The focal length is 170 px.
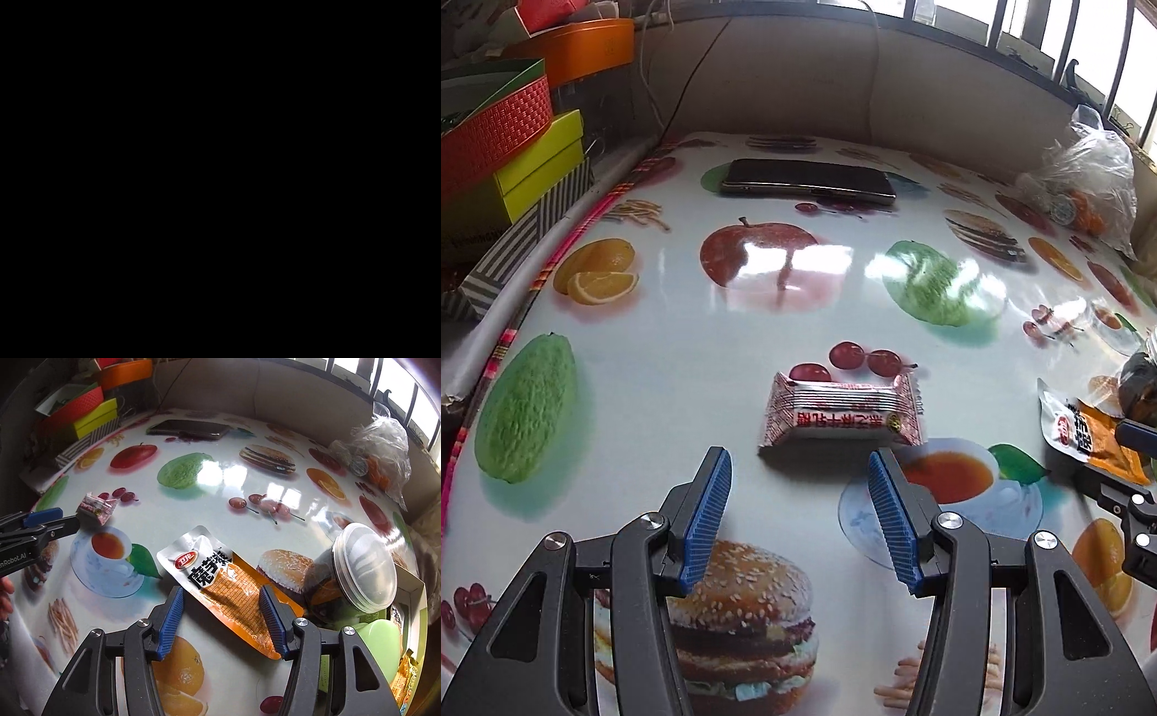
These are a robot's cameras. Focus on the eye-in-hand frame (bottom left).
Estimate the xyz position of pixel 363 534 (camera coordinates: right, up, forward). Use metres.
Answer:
(0.108, 0.008, 0.093)

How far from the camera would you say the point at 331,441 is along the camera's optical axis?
1.093 ft

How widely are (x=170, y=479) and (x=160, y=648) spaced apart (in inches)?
7.37

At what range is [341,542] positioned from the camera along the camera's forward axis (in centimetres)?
9.1

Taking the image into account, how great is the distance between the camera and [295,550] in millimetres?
153

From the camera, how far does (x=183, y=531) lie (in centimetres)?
15.6

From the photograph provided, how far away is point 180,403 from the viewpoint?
38.7 centimetres

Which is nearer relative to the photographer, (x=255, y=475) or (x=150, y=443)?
(x=255, y=475)

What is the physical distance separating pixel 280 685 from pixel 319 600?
0.075 metres

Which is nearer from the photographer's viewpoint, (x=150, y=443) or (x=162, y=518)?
(x=162, y=518)

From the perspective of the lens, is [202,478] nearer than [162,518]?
No

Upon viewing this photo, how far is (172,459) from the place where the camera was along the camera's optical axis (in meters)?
0.220

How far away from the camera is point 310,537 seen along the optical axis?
0.536 feet

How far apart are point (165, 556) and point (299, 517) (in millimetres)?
146

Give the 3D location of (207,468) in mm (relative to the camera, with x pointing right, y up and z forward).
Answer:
(-17, 103, 210)

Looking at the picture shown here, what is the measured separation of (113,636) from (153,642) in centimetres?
2.3

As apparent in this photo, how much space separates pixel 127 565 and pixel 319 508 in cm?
22.8

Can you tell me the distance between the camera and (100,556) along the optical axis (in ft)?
0.446

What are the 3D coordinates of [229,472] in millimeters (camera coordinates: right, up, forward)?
(12, 96, 208)

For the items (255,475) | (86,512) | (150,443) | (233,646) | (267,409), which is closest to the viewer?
(233,646)

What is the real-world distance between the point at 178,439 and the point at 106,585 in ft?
0.865

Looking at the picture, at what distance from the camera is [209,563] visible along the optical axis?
13.1 centimetres

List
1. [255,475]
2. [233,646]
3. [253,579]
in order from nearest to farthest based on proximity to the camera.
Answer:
[233,646] < [253,579] < [255,475]
